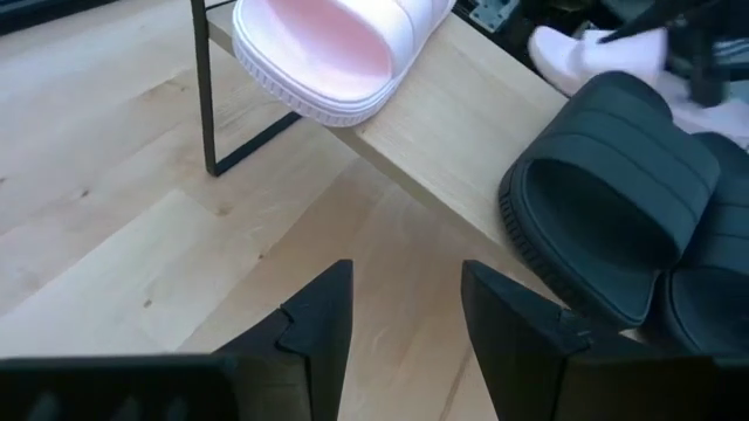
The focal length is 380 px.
Operator: will need to grip the black slide at (606, 188), how wide is it
Answer in a sentence.
Robot: A grasp on the black slide at (606, 188) requires a jaw opening of about 95 millimeters.
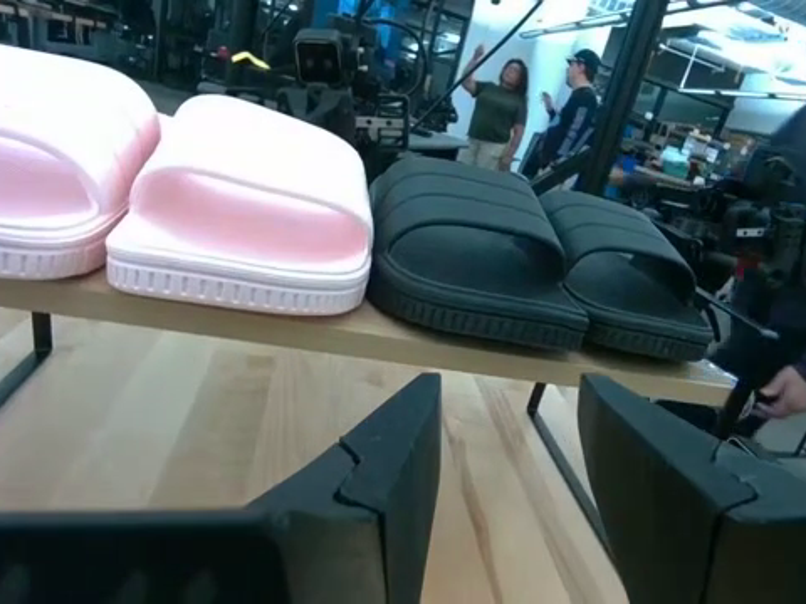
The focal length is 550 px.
Operator: will need to grip the pink slide at (244, 235), how wide is it
Answer in a sentence.
Robot: A grasp on the pink slide at (244, 235) requires a jaw opening of about 96 millimeters.
